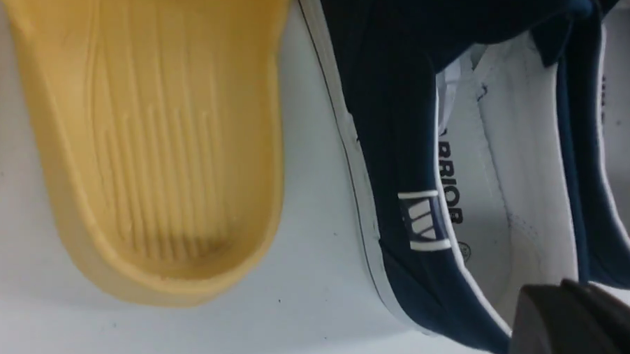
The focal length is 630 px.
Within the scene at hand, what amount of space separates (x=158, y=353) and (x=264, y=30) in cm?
13.0

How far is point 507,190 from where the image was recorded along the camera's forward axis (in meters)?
0.266

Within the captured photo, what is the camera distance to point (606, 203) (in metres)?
0.238

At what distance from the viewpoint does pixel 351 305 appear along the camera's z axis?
0.272 m

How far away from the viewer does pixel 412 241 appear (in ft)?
0.730

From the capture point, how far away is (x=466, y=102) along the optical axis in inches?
10.82

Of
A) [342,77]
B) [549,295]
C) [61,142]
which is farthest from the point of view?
[342,77]

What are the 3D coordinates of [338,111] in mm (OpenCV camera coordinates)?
(10, -27, 260)

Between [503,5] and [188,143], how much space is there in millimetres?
119

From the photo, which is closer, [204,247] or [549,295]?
[549,295]

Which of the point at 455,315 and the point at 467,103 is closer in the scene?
the point at 455,315

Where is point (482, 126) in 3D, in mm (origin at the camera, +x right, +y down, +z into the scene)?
(72, -22, 274)

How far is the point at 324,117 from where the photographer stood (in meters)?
0.267

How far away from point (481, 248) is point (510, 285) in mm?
19

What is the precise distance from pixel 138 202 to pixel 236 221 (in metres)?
0.036

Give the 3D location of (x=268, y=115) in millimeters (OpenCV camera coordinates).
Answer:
(-17, -23, 237)

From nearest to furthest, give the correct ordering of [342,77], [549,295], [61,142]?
[549,295]
[61,142]
[342,77]

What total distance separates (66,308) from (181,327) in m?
0.043

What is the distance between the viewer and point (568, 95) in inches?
9.42

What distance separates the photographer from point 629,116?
296 mm

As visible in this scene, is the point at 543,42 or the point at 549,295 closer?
the point at 549,295

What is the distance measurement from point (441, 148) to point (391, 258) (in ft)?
0.202

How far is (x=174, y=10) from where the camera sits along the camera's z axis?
233 millimetres
